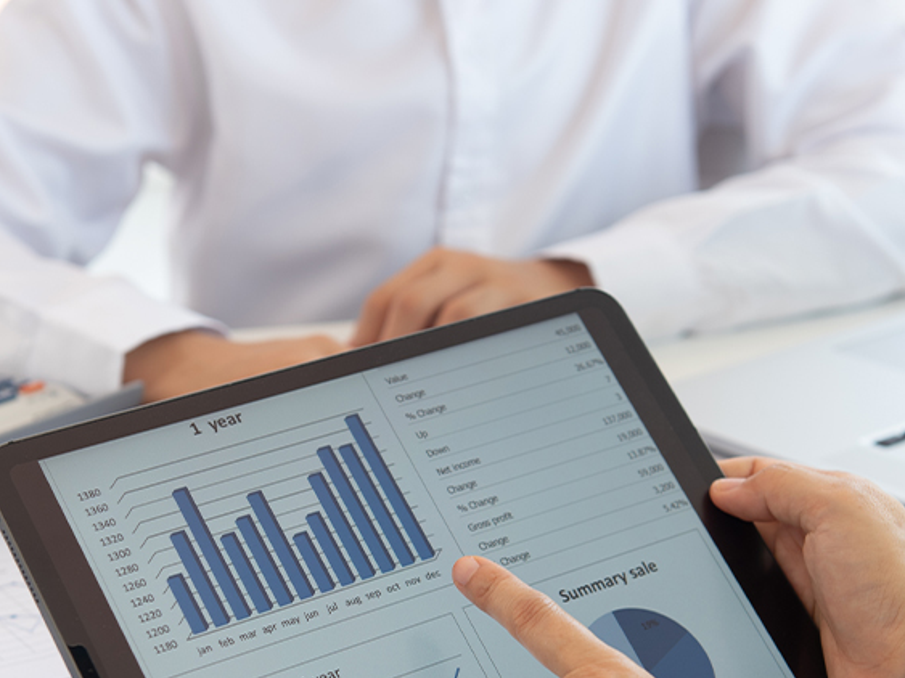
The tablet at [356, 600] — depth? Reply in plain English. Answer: 0.634 m from the camera.
